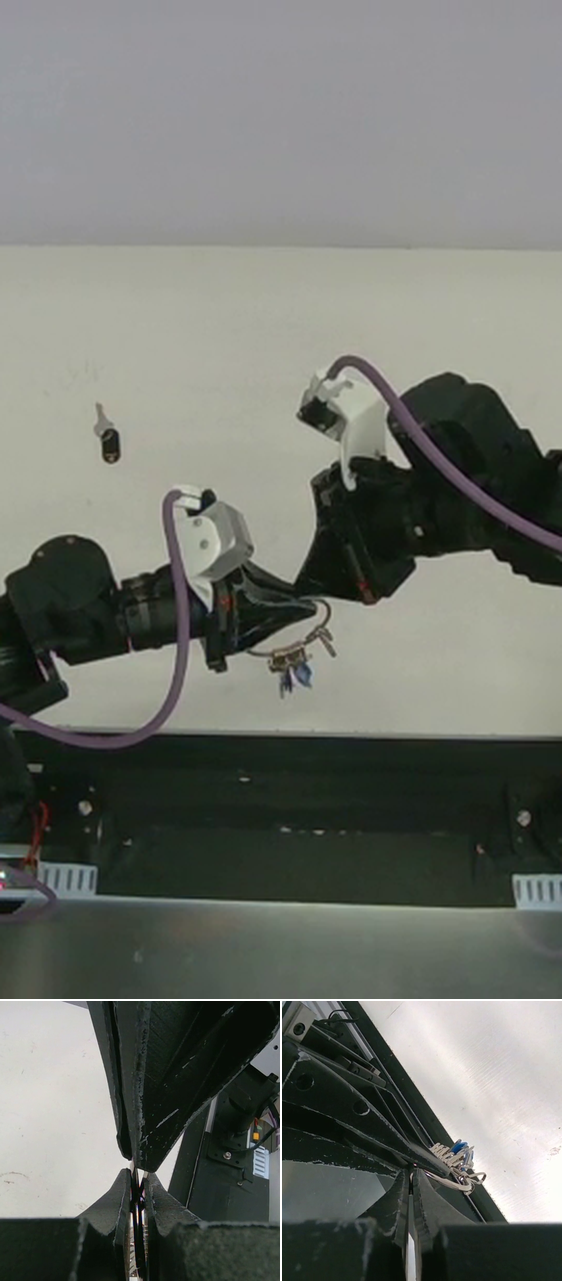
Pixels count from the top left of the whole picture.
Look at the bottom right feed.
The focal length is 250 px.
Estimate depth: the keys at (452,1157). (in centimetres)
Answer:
It's roughly 24.9 centimetres from the lens.
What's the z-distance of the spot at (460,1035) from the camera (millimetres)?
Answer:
408 millimetres.
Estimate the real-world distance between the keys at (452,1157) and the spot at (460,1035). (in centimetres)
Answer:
I'd say 24.7 centimetres.
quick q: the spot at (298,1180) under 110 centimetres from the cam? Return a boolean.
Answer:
true
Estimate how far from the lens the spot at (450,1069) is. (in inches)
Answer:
The depth is 16.4 inches.
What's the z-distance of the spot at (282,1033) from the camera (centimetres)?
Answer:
The spot at (282,1033) sits about 11.6 centimetres away.
